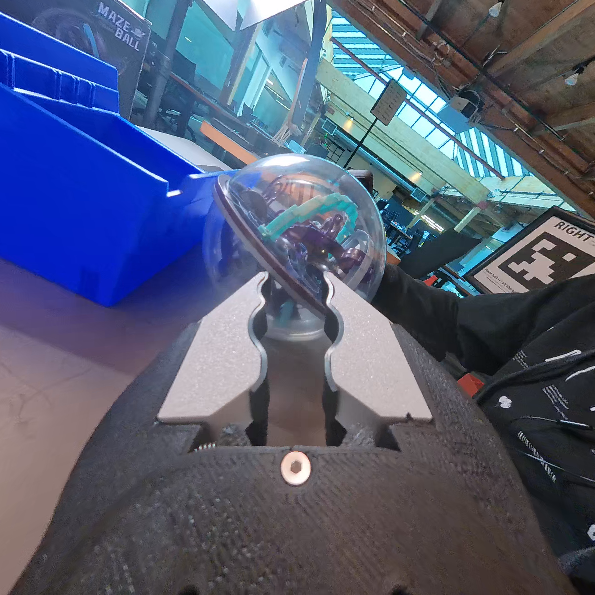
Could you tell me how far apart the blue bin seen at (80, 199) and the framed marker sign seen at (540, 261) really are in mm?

about 1030 millimetres

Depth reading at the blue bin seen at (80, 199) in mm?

about 130 millimetres

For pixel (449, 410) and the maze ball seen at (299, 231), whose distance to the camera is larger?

the maze ball seen at (299, 231)

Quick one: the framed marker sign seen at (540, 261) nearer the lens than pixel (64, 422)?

no

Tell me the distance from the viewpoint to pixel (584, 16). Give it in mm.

about 2309 millimetres

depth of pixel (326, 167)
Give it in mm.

about 171 millimetres

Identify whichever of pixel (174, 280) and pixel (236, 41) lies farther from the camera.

pixel (236, 41)

